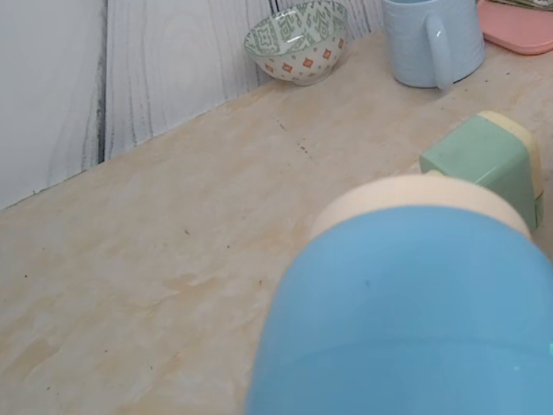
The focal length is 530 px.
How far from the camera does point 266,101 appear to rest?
22.39 inches

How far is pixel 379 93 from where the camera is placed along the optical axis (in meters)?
0.511

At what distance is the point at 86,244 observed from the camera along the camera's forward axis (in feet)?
1.652

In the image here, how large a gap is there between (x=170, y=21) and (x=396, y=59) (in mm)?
242

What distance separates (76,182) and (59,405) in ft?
0.794

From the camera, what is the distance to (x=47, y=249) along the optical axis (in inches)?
20.31

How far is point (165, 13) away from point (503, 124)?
400 millimetres

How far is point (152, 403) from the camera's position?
1.187 ft

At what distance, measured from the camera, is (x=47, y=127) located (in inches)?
23.75

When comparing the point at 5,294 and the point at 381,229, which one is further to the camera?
the point at 5,294

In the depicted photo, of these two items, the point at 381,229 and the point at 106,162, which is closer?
the point at 381,229

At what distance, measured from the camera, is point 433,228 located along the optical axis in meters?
0.090

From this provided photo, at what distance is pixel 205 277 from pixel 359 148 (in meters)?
0.158

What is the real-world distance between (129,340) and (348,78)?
0.304m

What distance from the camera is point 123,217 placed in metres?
0.512

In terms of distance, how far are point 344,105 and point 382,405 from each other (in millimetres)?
464

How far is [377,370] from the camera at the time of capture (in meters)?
0.071

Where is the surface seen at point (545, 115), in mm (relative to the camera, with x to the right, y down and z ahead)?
(224, -70, 402)

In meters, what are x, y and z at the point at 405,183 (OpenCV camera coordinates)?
(0.026, -0.004, 0.102)

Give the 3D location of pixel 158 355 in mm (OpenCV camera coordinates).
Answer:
(-69, 89, 387)

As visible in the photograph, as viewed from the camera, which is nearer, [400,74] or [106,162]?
[400,74]

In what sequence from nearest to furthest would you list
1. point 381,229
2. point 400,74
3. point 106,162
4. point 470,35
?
point 381,229
point 470,35
point 400,74
point 106,162

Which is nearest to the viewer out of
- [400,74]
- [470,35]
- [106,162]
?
[470,35]
